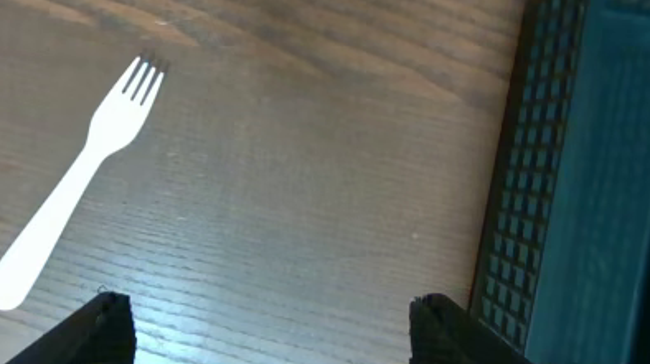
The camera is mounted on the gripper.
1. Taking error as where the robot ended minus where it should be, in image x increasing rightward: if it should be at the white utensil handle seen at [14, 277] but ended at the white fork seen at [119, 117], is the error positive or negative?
positive
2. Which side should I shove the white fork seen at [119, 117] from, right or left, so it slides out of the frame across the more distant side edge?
left
